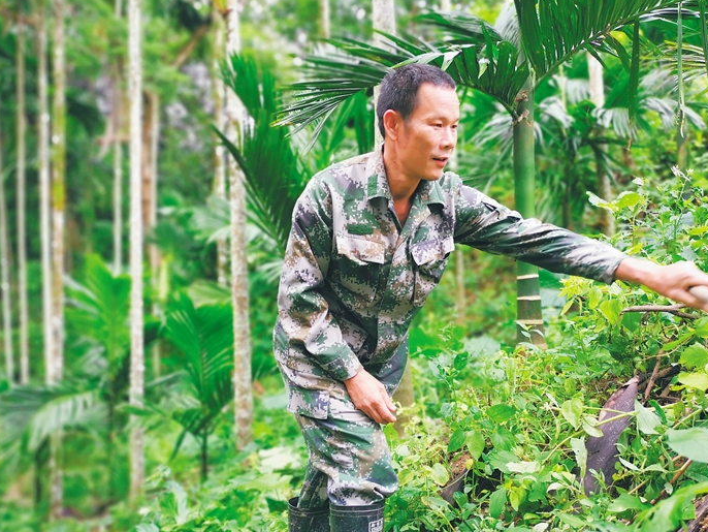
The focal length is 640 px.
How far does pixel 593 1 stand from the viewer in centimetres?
229

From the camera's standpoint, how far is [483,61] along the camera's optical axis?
8.09ft

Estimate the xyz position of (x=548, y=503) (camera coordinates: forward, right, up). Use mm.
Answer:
(2011, 622, -759)

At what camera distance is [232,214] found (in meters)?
4.71

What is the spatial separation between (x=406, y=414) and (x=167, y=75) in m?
11.6

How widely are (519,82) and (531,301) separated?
0.90 m

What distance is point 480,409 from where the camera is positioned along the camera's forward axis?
2272mm

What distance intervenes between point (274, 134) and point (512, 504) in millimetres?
2352

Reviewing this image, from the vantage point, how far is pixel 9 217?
19.4 meters

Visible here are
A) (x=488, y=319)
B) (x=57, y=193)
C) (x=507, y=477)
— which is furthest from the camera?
(x=57, y=193)

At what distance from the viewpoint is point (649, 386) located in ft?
6.83

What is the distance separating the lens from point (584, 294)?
224 centimetres

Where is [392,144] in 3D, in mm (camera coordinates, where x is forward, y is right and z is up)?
(2001, 122, 382)

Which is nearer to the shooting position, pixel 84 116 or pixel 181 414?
pixel 181 414

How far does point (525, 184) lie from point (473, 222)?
0.65 meters

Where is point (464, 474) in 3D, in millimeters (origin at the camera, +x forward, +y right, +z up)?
(2303, 405, -760)

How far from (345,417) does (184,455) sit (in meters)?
4.96

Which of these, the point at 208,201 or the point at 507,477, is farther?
the point at 208,201

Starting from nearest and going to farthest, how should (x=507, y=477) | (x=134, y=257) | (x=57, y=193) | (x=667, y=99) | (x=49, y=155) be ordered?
1. (x=507, y=477)
2. (x=667, y=99)
3. (x=134, y=257)
4. (x=57, y=193)
5. (x=49, y=155)

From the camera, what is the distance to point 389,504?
2297 mm

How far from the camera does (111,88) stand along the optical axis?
19.1m

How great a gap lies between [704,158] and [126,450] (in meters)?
9.14

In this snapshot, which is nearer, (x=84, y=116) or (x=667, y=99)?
(x=667, y=99)
